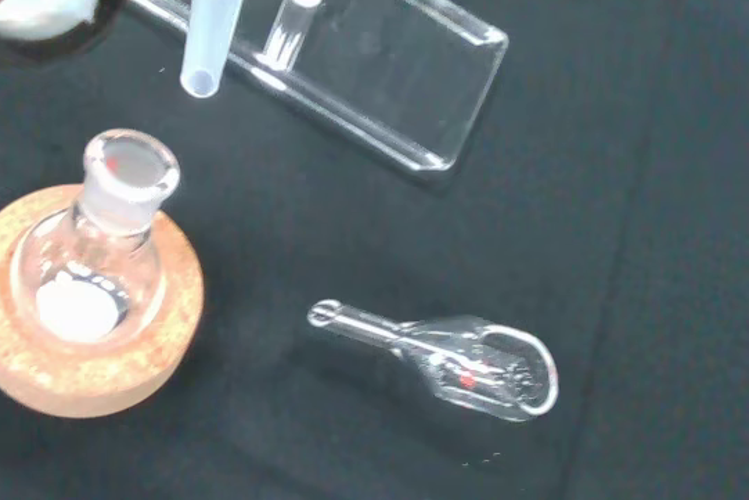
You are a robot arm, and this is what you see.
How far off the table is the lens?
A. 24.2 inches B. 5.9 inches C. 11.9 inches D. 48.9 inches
C.

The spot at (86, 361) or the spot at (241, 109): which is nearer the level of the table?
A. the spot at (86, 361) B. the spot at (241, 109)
B.

